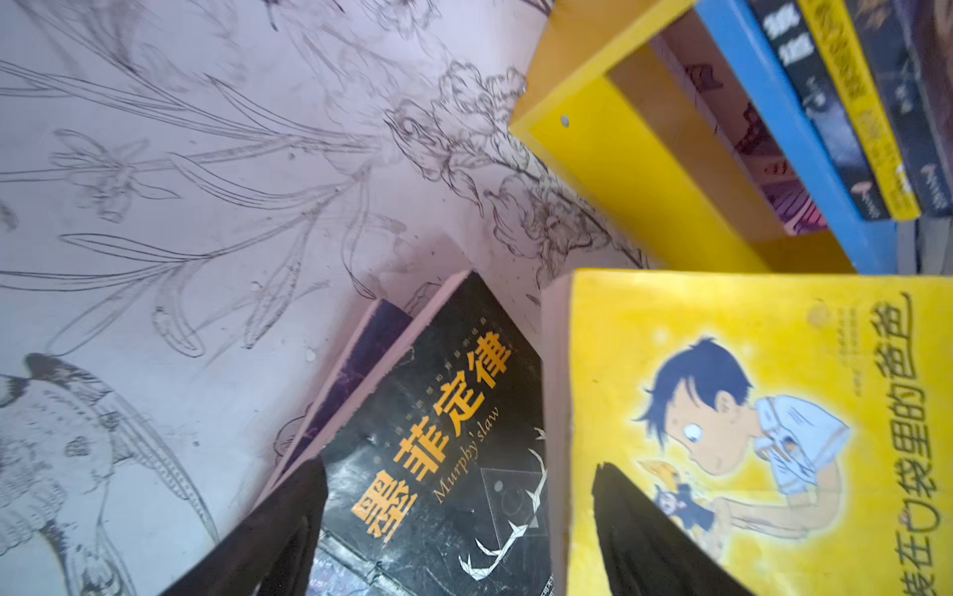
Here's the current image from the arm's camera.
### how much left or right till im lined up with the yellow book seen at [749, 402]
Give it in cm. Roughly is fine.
13 centimetres to the right

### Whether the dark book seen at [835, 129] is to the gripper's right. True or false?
True

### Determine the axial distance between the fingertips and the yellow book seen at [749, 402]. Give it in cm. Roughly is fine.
4 centimetres

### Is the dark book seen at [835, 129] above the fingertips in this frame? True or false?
True

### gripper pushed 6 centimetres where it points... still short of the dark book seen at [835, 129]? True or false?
True

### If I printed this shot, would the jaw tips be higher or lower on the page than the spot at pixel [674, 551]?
Higher

